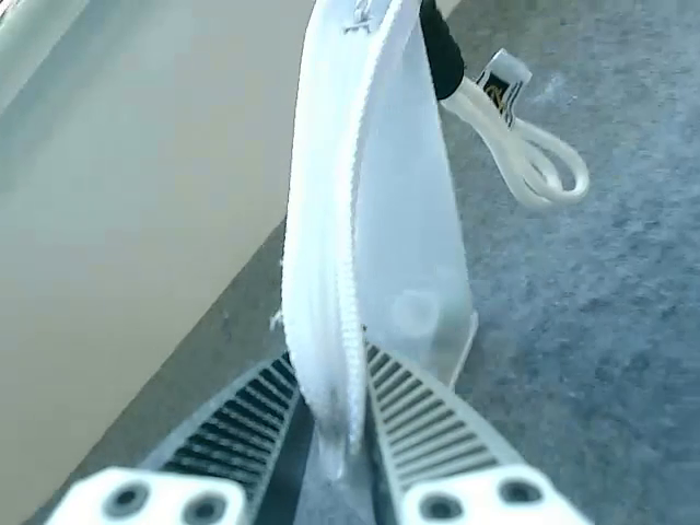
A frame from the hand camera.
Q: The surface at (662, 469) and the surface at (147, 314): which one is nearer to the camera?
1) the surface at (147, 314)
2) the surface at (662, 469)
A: 2) the surface at (662, 469)
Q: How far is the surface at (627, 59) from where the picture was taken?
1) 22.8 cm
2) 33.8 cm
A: 2) 33.8 cm
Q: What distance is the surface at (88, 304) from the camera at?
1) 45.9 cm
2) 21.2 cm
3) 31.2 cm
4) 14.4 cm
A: 1) 45.9 cm
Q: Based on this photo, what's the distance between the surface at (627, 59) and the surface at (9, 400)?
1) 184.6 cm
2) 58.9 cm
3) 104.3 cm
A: 2) 58.9 cm
